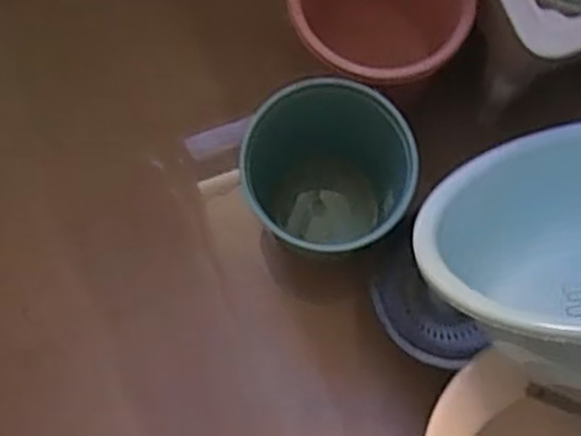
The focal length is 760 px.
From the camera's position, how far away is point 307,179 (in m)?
1.283

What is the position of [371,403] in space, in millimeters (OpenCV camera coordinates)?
(143, 321, 1282)

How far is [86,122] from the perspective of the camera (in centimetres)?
144.1

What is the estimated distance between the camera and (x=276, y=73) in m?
1.503

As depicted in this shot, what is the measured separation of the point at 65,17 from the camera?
1.469 m

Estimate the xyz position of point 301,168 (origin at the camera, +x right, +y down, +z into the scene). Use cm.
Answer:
(2.3, -7.7, 127.5)

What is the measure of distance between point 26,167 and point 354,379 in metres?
0.691

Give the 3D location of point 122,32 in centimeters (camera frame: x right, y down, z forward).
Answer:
(-30.2, -33.5, 147.7)

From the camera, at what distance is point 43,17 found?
57.61 inches

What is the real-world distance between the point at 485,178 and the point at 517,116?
62.6 centimetres

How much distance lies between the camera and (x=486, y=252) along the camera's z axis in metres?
0.840

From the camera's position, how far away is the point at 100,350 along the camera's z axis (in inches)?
52.73

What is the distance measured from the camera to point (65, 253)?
1.382 metres

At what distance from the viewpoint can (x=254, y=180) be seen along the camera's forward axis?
1.090 m
